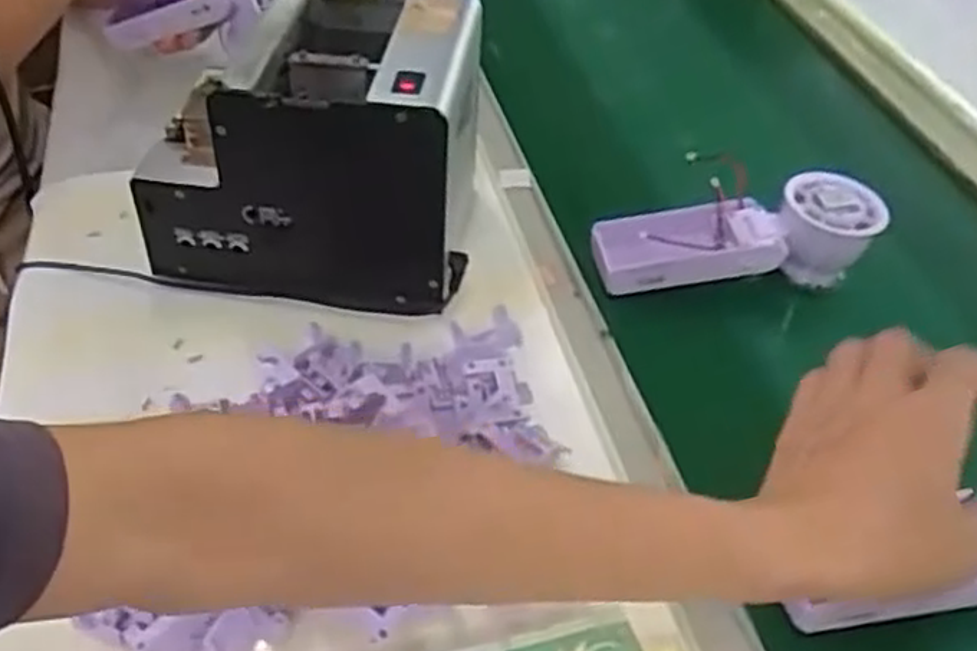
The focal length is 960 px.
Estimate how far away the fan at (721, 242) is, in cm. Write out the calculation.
Opposite edges: (590, 237), (889, 224)
True span ≈ 18.5 cm
Span in the image = sqrt((889 - 590)^2 + (237 - 224)^2) = 299 px
Distance = focal length * true span / span in the image = 960 * 18.5 / 299 = 59.4 cm
